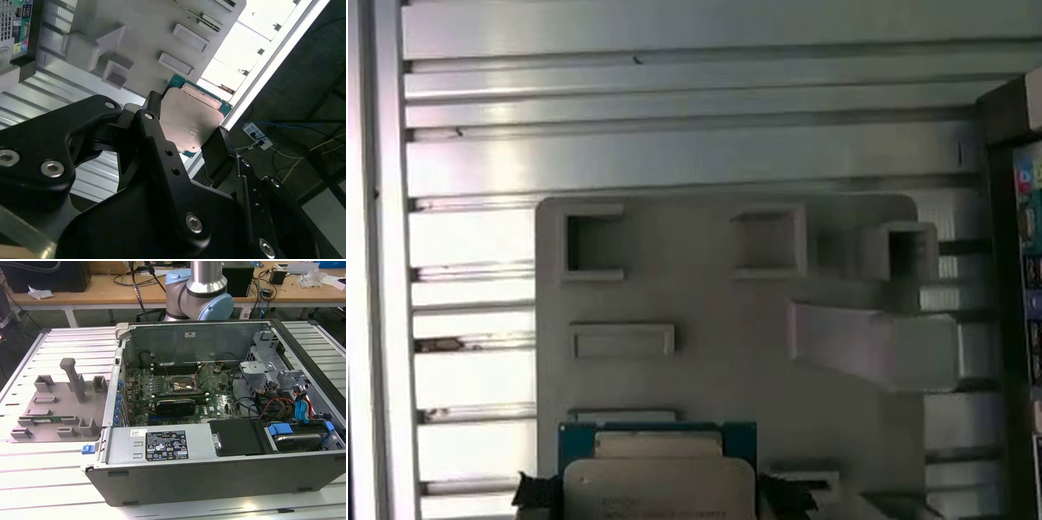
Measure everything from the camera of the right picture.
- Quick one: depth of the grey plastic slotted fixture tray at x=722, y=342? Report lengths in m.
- Roughly 0.385m.
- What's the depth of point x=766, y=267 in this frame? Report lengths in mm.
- Maybe 373mm.
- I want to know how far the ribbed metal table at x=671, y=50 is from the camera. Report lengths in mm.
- The camera is 394mm from the ribbed metal table at x=671, y=50.
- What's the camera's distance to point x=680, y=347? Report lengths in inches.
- It's 15.0in away.
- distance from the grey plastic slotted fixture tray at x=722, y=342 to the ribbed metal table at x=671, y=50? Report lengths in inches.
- Approximately 6.7in.
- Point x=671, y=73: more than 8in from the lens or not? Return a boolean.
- True
